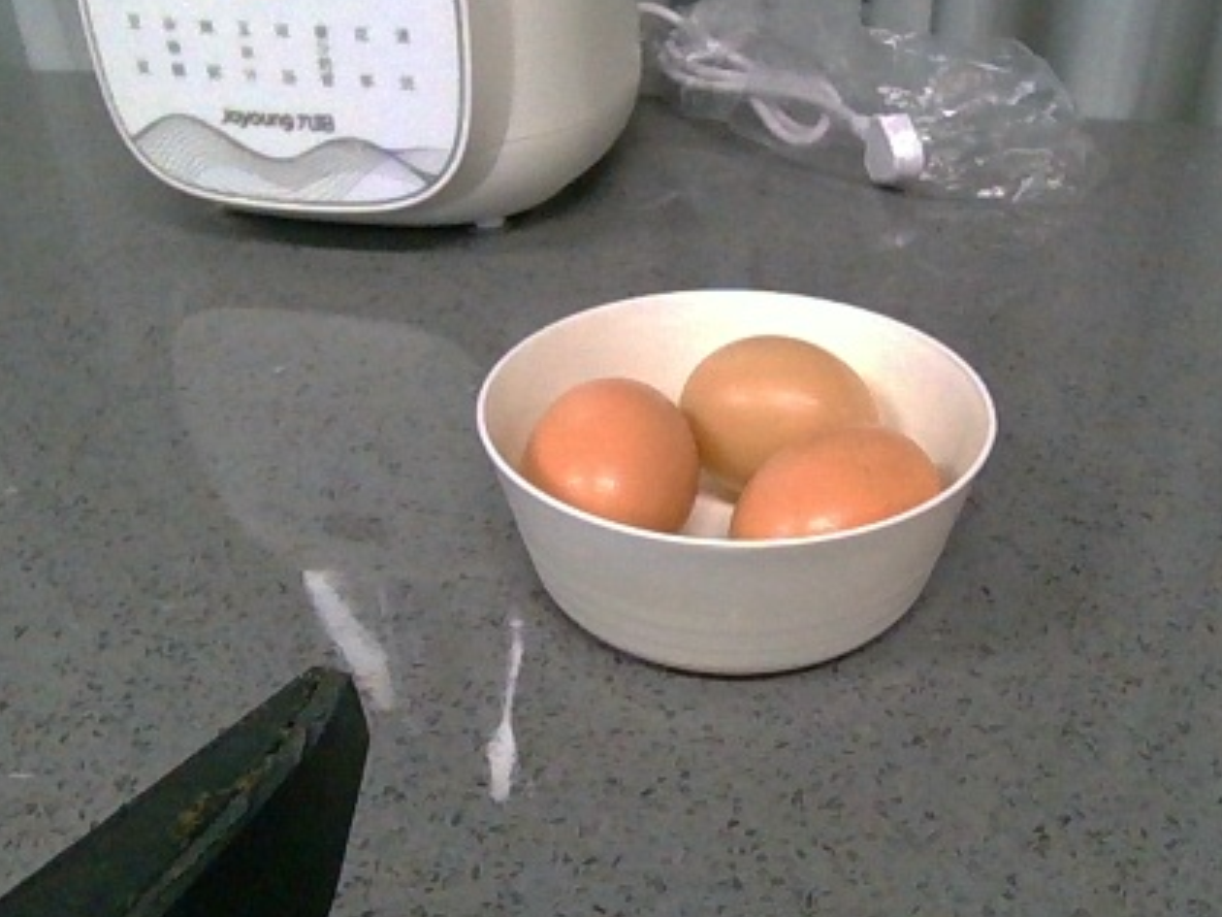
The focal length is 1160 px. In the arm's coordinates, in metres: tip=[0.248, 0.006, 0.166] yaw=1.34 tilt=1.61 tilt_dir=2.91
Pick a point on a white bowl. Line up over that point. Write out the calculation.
White bowl: at (702, 604)
Going straight down, the gripper lands: below the picture
Gap right in the picture ≈ -0.014 m
Gap up in the picture ≈ 0.111 m
Picture right, in the arm's axes = (cos(yaw), sin(yaw)) = (cos(1.34), sin(1.34)) = (0.229, 0.973)
Picture up, in the arm's axes = (-sin(yaw), cos(yaw)) = (-0.973, 0.229)
Move = gap right · picture right + gap up · picture up = -0.014 · (0.229, 0.973) + 0.111 · (-0.973, 0.229) = (-0.111, 0.012) m
New position = tip + move = (0.248, 0.006) + (-0.111, 0.012) = (0.137, 0.018) m
Length of the move = √((-0.111)² + 0.012²) = 0.112 m
Lined up before moving (within 0.02 m)? 0.112 ≥ 0.02, so no
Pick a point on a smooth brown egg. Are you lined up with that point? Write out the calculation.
Smooth brown egg: at (760, 394)
Going straight down, the gripper lands: below the picture
Gap right in the picture ≈ -0.001 m
Gap up in the picture ≈ 0.178 m
Picture right, in the arm's axes = (cos(yaw), sin(yaw)) = (cos(1.34), sin(1.34)) = (0.229, 0.973)
Picture up, in the arm's axes = (-sin(yaw), cos(yaw)) = (-0.973, 0.229)
Move = gap right · picture right + gap up · picture up = -0.001 · (0.229, 0.973) + 0.178 · (-0.973, 0.229) = (-0.173, 0.040) m
New position = tip + move = (0.248, 0.006) + (-0.173, 0.040) = (0.075, 0.046) m
Length of the move = √((-0.173)² + 0.040²) = 0.178 m
Lined up (within 0.02 m)? 0.178 ≥ 0.02, so no
